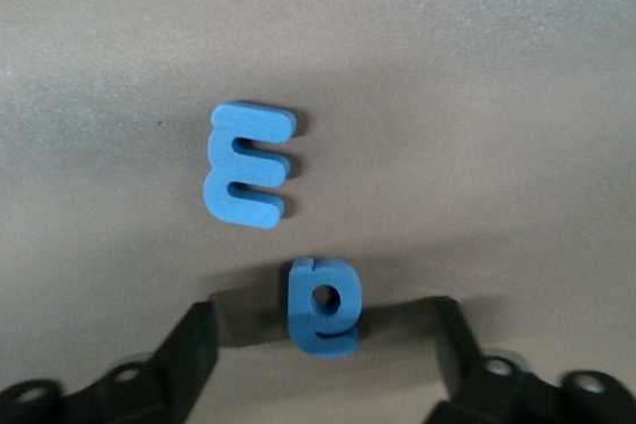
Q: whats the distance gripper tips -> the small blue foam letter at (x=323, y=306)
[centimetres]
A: 2.0
